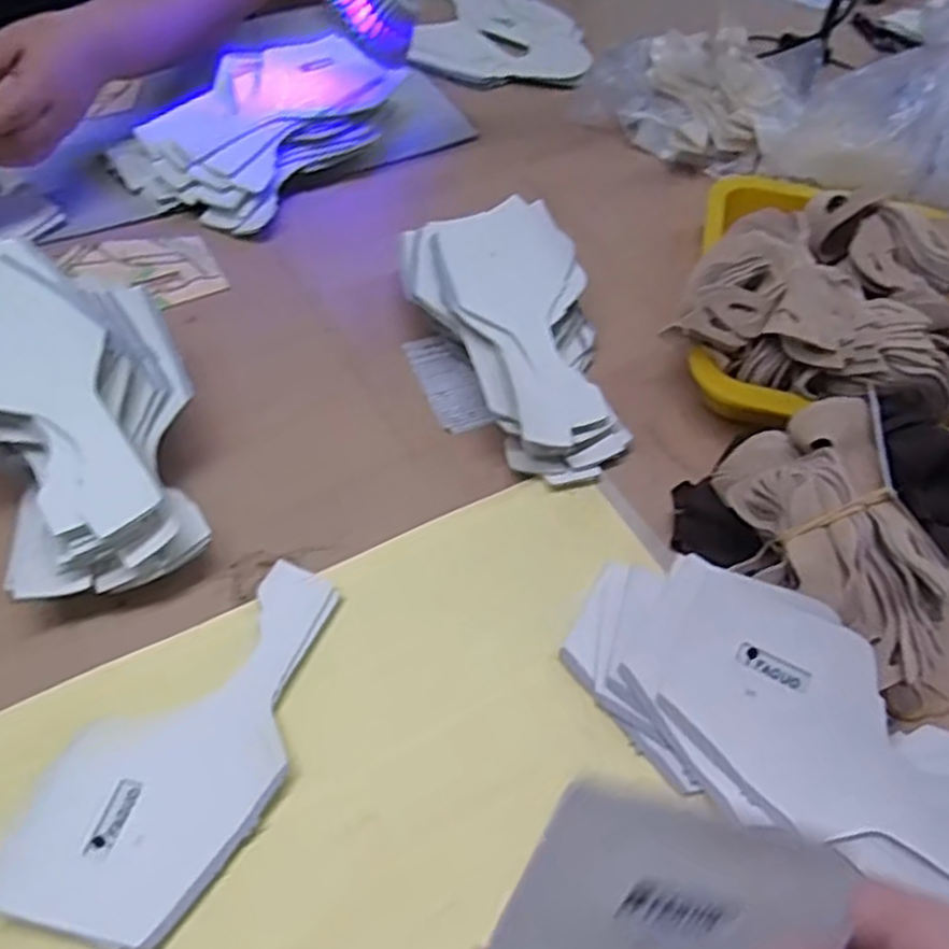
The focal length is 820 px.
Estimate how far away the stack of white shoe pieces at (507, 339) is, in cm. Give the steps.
Endpoints: (470, 215), (579, 484)
Actual size ~ 19.6 cm
Size in the image = sqrt((579 - 470)**2 + (484 - 215)**2) = 290 px
Depth = focal length * actual size / size in the image = 820 * 19.6 / 290 = 55.4 cm
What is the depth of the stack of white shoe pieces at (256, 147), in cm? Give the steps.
Endpoints: (161, 207), (358, 48)
Actual size ~ 21.2 cm
Size in the image = sqrt((358 - 161)**2 + (207 - 48)**2) = 253 px
Depth = focal length * actual size / size in the image = 820 * 21.2 / 253 = 68.7 cm
